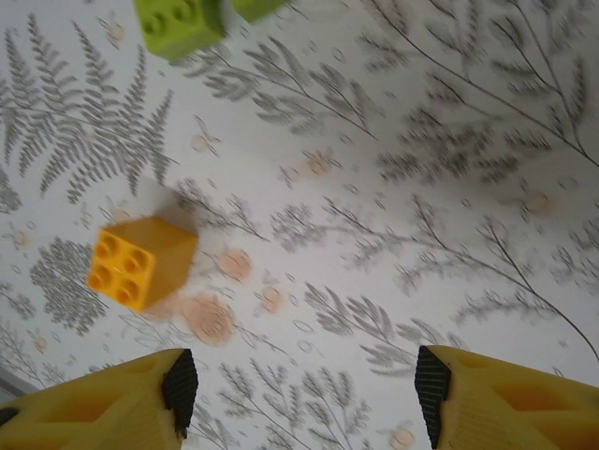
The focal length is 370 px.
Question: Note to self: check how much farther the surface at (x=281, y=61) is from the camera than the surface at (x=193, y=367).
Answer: 76mm

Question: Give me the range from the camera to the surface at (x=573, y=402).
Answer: 63mm

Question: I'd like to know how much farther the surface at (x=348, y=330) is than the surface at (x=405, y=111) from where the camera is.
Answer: 25mm

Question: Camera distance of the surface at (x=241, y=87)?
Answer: 178mm

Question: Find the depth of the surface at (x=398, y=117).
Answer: 162mm

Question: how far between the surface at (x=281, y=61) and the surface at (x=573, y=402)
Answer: 163mm

